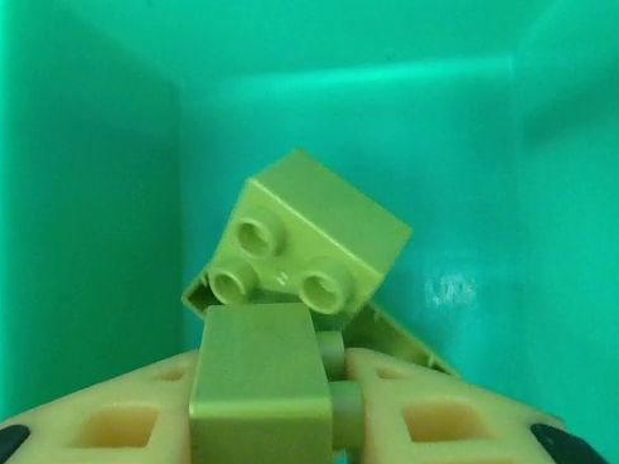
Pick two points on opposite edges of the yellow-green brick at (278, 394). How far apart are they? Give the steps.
Actual size ~ 1.9 cm
Edge pixels: (192, 394), (329, 394)
Size in the image = 329 - 192 = 137 px
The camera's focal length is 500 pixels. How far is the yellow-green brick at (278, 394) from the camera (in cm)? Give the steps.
Depth = focal length * actual size / size in the image = 500 * 1.9 / 137 = 6.9 cm
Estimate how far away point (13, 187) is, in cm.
8.1
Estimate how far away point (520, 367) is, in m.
0.130
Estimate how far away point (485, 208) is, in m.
0.135
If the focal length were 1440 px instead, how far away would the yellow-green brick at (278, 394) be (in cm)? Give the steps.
Depth = focal length * actual size / size in the image = 1440 * 1.9 / 137 = 20.0 cm
